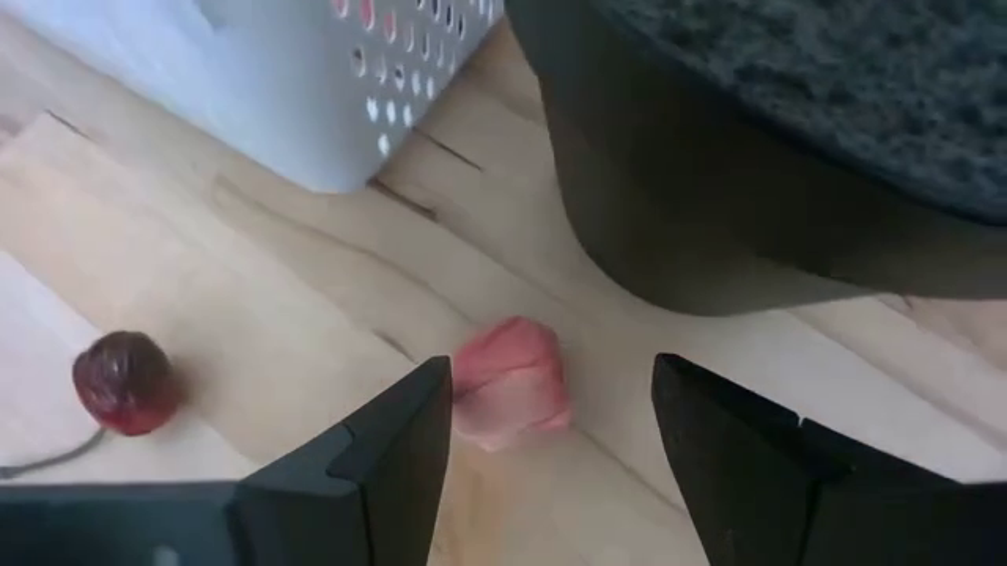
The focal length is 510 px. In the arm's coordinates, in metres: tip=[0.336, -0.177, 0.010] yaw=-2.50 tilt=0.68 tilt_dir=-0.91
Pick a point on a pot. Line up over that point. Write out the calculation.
Pot: pixel (756, 175)
Spot straight below the gripper: (553, 377)
Offset right in the picture ≈ 0.018 m
Offset up in the picture ≈ 0.012 m
Picture right, in the arm's axes = (cos(yaw), sin(yaw)) = (cos(-2.50), sin(-2.50)) = (-0.801, -0.598)
Picture up, in the arm's axes = (-sin(yaw), cos(yaw)) = (0.598, -0.801)
Move = offset right × picture right + offset up × picture up = 0.018 × (-0.801, -0.598) + 0.012 × (0.598, -0.801) = (-0.007, -0.020) m
Target = tip + move = (0.336, -0.177) + (-0.007, -0.020) = (0.329, -0.197) m
Distance to move = √((-0.007)² + (-0.020)²) = 0.021 m
Lined up before the move (within 0.02 m)? 0.021 ≥ 0.02, so no
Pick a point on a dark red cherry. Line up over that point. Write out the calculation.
Dark red cherry: pixel (125, 382)
Spot straight below the gripper: (553, 377)
Offset right in the picture ≈ -0.098 m
Offset up in the picture ≈ -0.002 m
Picture right, in the arm's axes = (cos(yaw), sin(yaw)) = (cos(-2.50), sin(-2.50)) = (-0.801, -0.598)
Picture up, in the arm's axes = (-sin(yaw), cos(yaw)) = (0.598, -0.801)
Move = offset right × picture right + offset up × picture up = -0.098 × (-0.801, -0.598) + (-0.002) × (0.598, -0.801) = (0.077, 0.060) m
Target = tip + move = (0.336, -0.177) + (0.077, 0.060) = (0.413, -0.117) m
Distance to move = √(0.077² + 0.060²) = 0.098 m
Lined up before the move (within 0.02 m)? 0.098 ≥ 0.02, so no
